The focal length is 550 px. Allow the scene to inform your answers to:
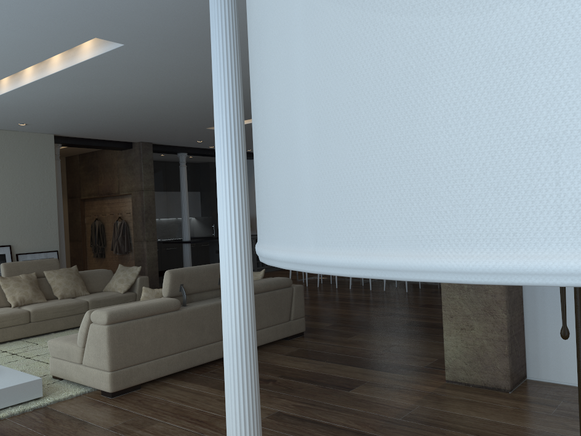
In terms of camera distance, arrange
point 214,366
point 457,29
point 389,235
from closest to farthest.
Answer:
point 457,29
point 389,235
point 214,366

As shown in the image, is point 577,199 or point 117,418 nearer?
point 577,199

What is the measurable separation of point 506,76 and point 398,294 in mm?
9004

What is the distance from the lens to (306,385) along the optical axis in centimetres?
450

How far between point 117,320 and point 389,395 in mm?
2237

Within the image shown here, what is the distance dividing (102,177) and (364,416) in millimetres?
9438

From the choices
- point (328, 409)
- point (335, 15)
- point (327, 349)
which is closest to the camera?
point (335, 15)

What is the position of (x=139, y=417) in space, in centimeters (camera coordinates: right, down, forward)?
(-109, 143, 393)

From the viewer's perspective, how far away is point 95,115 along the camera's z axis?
7.99 meters

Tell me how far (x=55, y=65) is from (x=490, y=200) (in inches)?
242

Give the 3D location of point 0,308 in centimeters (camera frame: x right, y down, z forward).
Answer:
(-369, 115, 694)

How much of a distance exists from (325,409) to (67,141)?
311 inches

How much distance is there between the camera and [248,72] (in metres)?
6.04

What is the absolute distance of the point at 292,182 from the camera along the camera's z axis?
1.41 feet

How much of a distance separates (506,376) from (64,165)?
1121cm

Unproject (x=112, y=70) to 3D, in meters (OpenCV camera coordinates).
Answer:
(-1.85, -1.54, 5.68)

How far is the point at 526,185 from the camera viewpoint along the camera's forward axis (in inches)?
11.6

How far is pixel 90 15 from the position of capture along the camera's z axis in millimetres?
4159

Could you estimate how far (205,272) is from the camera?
540cm

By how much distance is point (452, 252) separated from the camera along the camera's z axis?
0.32 meters

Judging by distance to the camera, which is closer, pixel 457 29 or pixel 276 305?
pixel 457 29

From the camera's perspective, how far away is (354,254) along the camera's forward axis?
1.21 ft

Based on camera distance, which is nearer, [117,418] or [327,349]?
[117,418]
